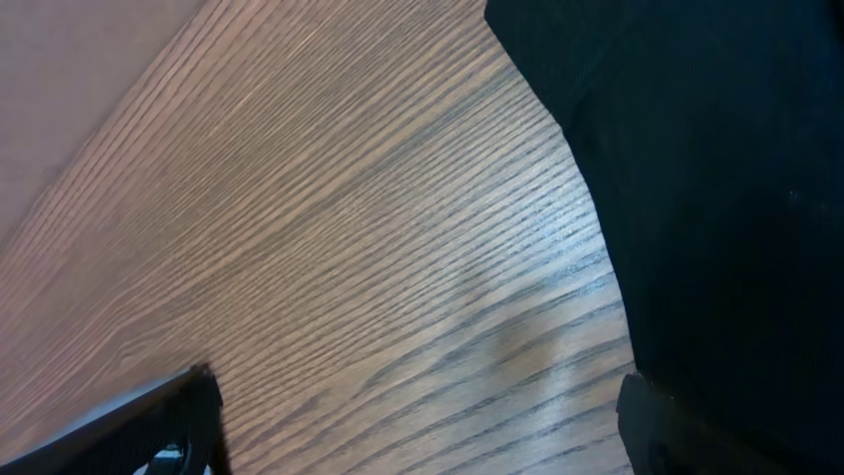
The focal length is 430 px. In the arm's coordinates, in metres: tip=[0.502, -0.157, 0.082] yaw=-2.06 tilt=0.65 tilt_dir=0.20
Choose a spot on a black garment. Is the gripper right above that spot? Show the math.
Black garment: pixel (690, 87)
Going straight down, the gripper lands at: (513, 332)
Gap right in the image: about 0.064 m
Gap up in the image: about 0.091 m
Image right, in the arm's axes = (cos(yaw), sin(yaw)) = (cos(-2.06), sin(-2.06)) = (-0.470, -0.883)
Image up, in the arm's axes = (-sin(yaw), cos(yaw)) = (0.883, -0.470)
Move = gap right * image right + gap up * image up = 0.064 * (-0.470, -0.883) + 0.091 * (0.883, -0.470) = (0.050, -0.099) m
Target = tip + move = (0.502, -0.157) + (0.050, -0.099) = (0.552, -0.256) m
Distance to move = sqrt(0.050^2 + (-0.099)^2) = 0.111 m
Lined up (within 0.02 m)? 0.111 >= 0.02, so no
